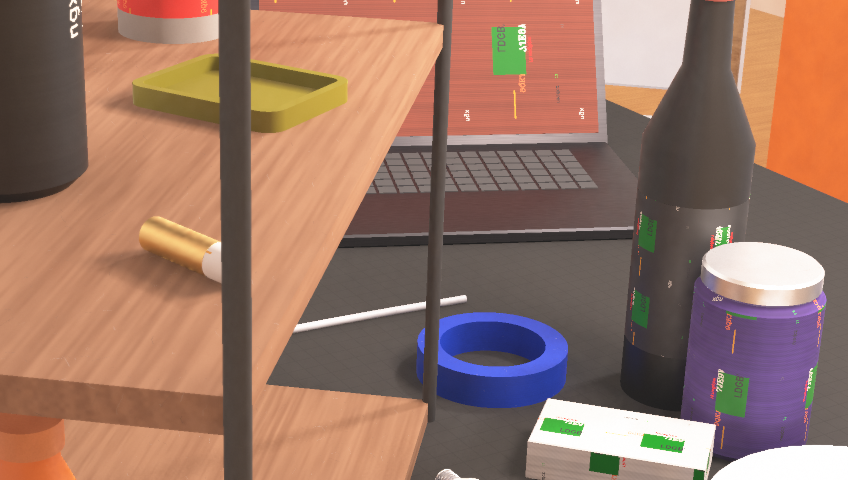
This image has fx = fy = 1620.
Measure the box at (616,445) to point (478,7), straight line. Answer in centimetres. Format: JSON
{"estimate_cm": 71.3}
Measure the straight-line distance from point (814,66) to the tray at (271,92). Answer in centimetres. Format: JSON
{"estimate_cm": 239.0}
Q: distance between point (498,273) and the jar at (754,347) in centimetres? Format: JSON
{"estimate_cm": 35.5}
Which is the closer of the two, the box at (616,445) or point (814,66)? Format: JSON
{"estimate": "box at (616,445)"}
Tell me the distance from the camera to the tray at (271,92). Answer in centimetres. Format: JSON
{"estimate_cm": 83.5}
distance camera the jar at (754,347)
Answer in centimetres. Format: JSON
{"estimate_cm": 102.0}
